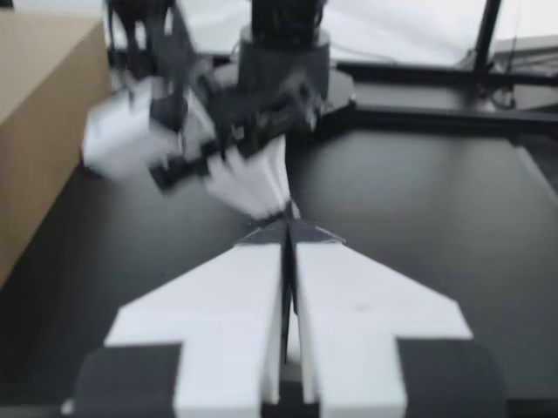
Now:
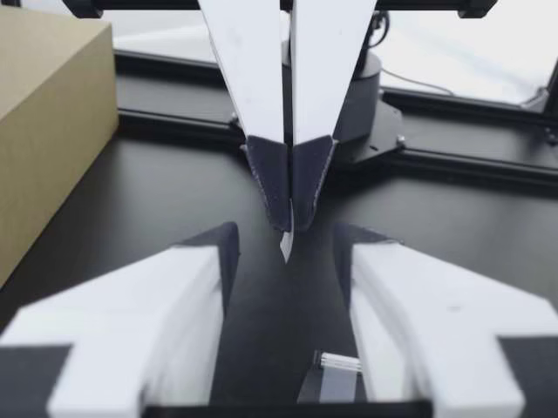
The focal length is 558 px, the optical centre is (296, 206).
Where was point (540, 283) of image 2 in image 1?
[472, 195]
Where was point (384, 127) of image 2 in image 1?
[338, 90]
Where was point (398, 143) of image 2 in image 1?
[350, 101]
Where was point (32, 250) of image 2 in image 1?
[60, 205]
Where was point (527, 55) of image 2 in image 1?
[456, 23]
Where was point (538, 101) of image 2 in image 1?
[468, 61]
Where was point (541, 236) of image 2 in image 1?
[473, 163]
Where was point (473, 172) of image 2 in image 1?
[416, 121]
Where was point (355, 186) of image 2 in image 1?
[318, 139]
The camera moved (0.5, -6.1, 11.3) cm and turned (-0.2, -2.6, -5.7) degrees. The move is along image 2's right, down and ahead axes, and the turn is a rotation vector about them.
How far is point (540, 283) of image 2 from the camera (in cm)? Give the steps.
Match in image 1: (472, 195)
Lens distortion: small
With the camera's turn undone = (472, 195) rotated by (0.2, 2.6, 5.7) degrees = (501, 212)
Shift in y = 212 - 283 = -71 px
Pixels from centre = 212 - 206 = 6 px
Depth = (focal length * move down - pixels from centre * move ahead) / shift = (558 * (-6.1) - 6 * 11.3) / (-71) = (-3403.8 - 67.8) / (-71) = -3471.6 / (-71) = 48.9 cm
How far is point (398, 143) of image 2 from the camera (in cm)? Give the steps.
Match in image 1: (350, 101)
Lens distortion: small
With the camera's turn undone = (350, 101) rotated by (0.2, 2.6, 5.7) degrees = (386, 106)
Shift in y = 106 - 143 = -37 px
Pixels from centre = 106 - 206 = -100 px
Depth = (focal length * move down - pixels from centre * move ahead) / shift = (558 * (-6.1) - (-100) * 11.3) / (-37) = (-3403.8 - (-1130)) / (-37) = -2273.8 / (-37) = 61.5 cm
